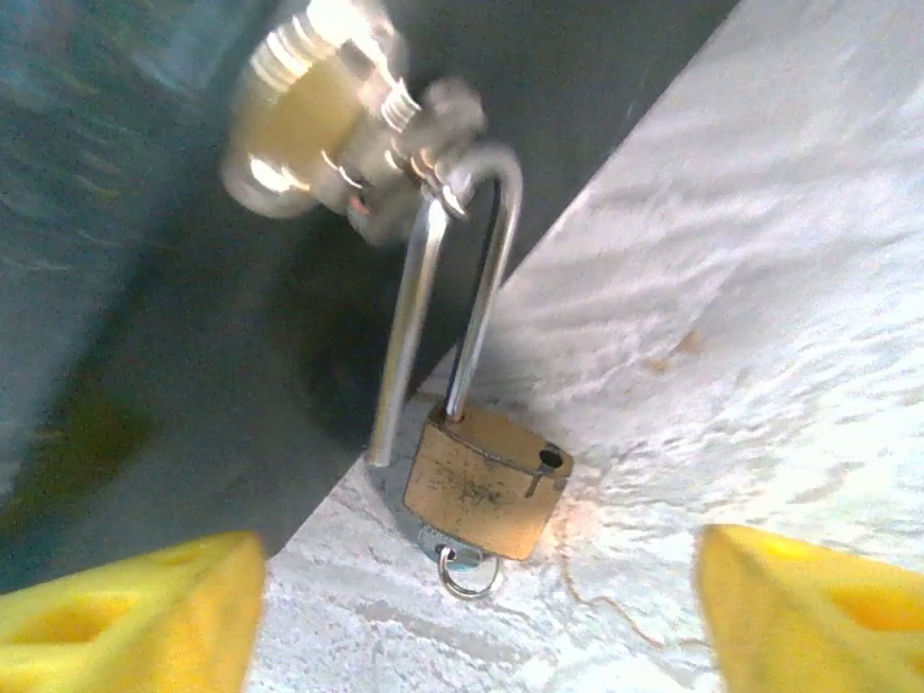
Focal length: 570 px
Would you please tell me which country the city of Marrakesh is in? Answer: Morocco
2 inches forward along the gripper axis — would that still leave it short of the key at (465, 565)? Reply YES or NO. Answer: NO
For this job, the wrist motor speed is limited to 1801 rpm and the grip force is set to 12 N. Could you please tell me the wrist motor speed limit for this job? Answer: The wrist motor speed limit is 1801 rpm.
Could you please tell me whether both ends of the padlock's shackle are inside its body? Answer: No, one end is free.
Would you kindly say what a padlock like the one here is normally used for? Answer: It is used to secure things such as doors, gates or lockers against being opened.
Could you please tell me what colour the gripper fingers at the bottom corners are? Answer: Yellow
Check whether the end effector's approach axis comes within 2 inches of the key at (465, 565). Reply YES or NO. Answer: YES
